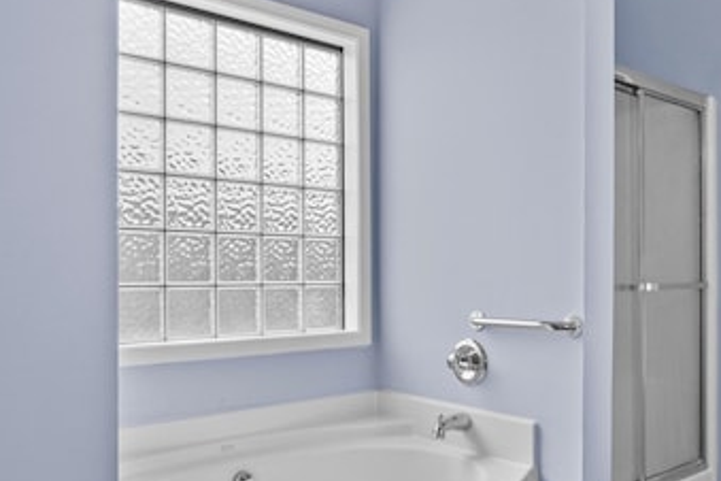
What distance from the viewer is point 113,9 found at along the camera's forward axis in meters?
1.13

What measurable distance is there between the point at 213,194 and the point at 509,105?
108 cm

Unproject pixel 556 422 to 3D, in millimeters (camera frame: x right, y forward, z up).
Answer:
(615, 2151, -575)

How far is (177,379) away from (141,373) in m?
0.13

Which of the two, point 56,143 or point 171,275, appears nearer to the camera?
point 56,143

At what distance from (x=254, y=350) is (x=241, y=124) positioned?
84 centimetres

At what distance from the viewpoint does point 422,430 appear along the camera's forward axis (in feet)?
8.37

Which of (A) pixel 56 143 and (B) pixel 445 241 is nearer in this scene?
(A) pixel 56 143

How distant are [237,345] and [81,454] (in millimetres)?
1357

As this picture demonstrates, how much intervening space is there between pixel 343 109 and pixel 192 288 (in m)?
0.99

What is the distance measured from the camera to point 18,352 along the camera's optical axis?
101 centimetres

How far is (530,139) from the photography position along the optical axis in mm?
2282

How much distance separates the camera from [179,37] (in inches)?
97.0

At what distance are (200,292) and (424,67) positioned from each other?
1.19 m

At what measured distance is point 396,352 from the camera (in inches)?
108

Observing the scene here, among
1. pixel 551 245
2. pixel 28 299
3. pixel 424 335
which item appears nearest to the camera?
pixel 28 299

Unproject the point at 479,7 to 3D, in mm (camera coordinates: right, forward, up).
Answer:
(414, 2478, 805)

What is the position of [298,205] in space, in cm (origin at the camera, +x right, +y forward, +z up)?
(-24, 275, 13)

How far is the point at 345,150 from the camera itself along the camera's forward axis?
2.88 metres

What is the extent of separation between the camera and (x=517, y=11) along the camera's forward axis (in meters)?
2.35

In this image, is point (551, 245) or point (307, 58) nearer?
point (551, 245)

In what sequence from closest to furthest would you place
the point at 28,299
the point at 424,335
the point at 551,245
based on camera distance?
the point at 28,299 < the point at 551,245 < the point at 424,335

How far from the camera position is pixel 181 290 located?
241 cm
